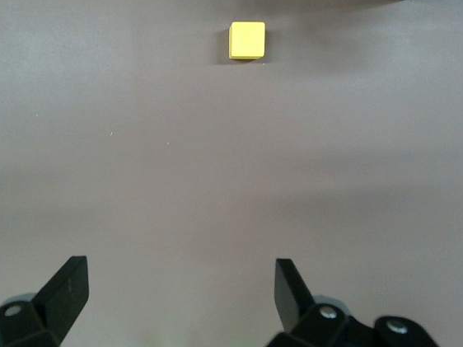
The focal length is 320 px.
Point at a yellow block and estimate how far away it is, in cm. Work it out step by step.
Pixel: (246, 34)
Edges: (247, 21), (247, 58)
Size in the image = 58 - 21 = 37 px
Real size: about 5.3 cm
Depth = focal length * real size / size in the image = 320 * 5.3 / 37 = 45.8 cm
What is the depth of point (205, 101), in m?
0.54
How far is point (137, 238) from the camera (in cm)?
58.4
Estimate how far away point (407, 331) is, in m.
0.09
